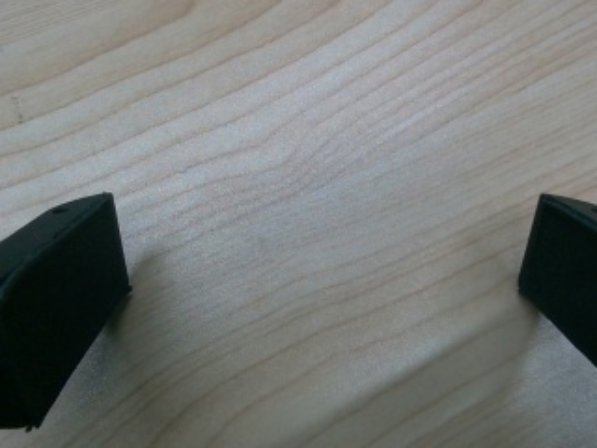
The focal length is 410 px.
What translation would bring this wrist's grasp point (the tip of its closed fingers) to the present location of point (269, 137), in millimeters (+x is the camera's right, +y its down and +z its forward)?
(-18, -27, 7)

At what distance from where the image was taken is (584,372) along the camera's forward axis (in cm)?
10.2

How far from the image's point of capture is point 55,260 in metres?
0.066

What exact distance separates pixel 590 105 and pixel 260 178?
0.105 meters

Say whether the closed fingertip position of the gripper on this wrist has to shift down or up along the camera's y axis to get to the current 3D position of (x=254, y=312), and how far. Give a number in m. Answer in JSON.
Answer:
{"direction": "down", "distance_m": 0.021}

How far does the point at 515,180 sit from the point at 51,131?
136 mm

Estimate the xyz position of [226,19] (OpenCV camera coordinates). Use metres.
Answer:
(-0.024, -0.067, 0.132)

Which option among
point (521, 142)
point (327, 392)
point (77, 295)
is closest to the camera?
point (77, 295)

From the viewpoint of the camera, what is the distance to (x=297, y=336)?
0.103 metres

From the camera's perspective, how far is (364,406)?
3.88 inches

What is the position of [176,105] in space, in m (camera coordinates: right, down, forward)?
(-0.037, -0.036, 0.121)

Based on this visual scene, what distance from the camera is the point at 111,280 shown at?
83 mm

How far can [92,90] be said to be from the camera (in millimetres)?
122

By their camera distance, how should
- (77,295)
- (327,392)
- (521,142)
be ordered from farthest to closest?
(521,142), (327,392), (77,295)

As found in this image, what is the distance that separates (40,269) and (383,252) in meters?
0.079

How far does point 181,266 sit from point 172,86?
56 mm

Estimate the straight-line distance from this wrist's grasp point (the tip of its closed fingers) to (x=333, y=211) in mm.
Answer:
6

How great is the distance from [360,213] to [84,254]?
0.227 feet

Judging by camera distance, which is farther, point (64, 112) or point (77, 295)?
point (64, 112)

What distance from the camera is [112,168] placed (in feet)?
0.378

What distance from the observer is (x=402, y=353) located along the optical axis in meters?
0.102

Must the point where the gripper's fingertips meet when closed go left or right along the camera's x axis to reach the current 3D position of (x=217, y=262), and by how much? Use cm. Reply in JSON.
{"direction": "left", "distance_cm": 3.2}

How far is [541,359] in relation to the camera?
0.102m

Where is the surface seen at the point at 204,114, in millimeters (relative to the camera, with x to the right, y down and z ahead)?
(-28, -33, 121)

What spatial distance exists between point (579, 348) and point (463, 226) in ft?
0.148

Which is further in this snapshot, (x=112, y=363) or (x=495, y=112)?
(x=495, y=112)

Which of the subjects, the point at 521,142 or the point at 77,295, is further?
the point at 521,142
